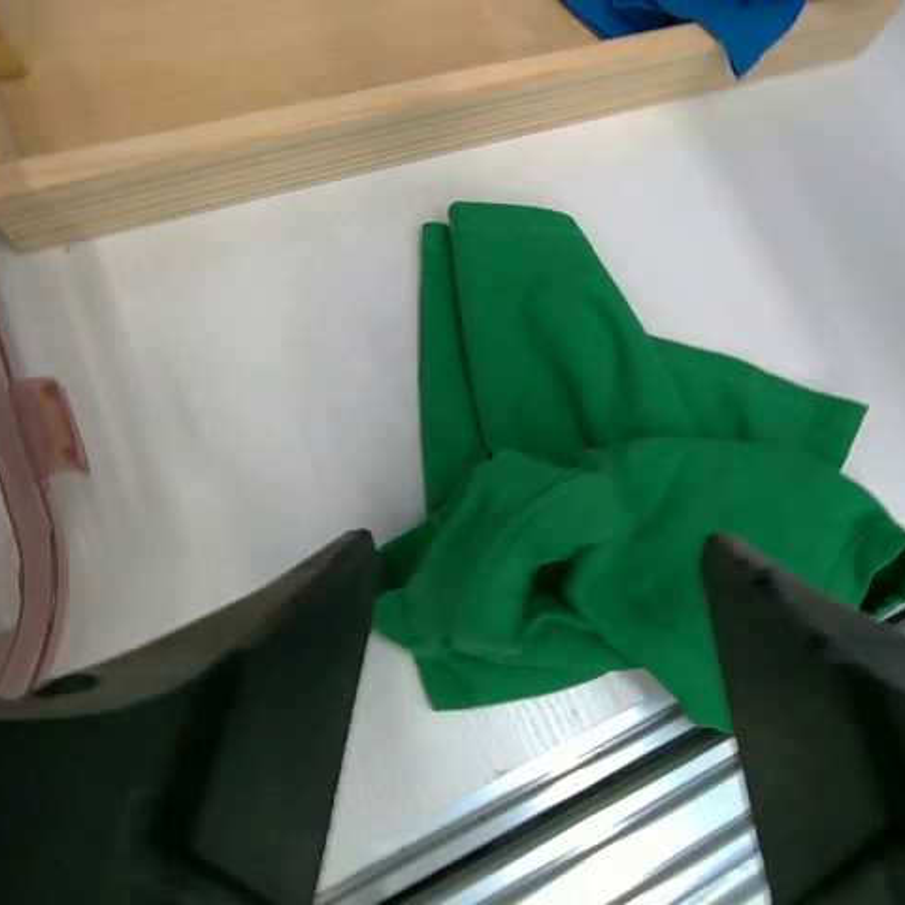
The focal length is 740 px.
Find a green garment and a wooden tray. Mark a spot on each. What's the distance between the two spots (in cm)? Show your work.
Green garment: at (592, 444), depth ≈ 41.0 cm
Wooden tray: at (151, 112), depth ≈ 40.1 cm
Gap in the image plane ≈ 30.4 cm
Depth gap = 41.0 - 40.1 = 0.9 cm
Total distance = √(gap in the image plane² + depth gap²) = √(30.4² + 0.9²) = 30.4 cm
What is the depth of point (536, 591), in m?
0.359
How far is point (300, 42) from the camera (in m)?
0.432
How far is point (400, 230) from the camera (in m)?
0.427
